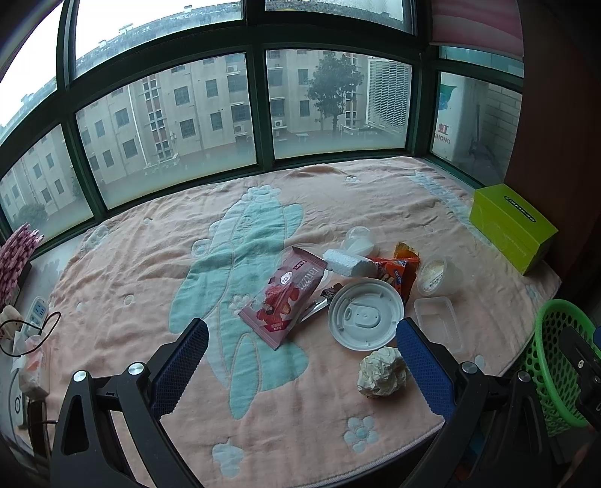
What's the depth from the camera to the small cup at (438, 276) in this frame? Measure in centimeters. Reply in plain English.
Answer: The small cup at (438, 276) is at a depth of 29.9 cm.
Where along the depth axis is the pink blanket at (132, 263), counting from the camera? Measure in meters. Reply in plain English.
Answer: The pink blanket at (132, 263) appears at a camera distance of 0.406 m.
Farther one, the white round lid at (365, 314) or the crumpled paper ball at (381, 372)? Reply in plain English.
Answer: For the white round lid at (365, 314) versus the crumpled paper ball at (381, 372), the deeper object is the white round lid.
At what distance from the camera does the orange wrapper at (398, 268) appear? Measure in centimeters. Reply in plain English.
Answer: The distance from the camera to the orange wrapper at (398, 268) is 29.5 cm.
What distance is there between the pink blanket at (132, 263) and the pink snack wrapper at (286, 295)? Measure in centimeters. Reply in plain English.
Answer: The actual distance between the pink blanket at (132, 263) and the pink snack wrapper at (286, 295) is close to 36.5 cm.
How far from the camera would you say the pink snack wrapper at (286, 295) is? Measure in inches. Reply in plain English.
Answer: The range from the camera to the pink snack wrapper at (286, 295) is 11.6 in.
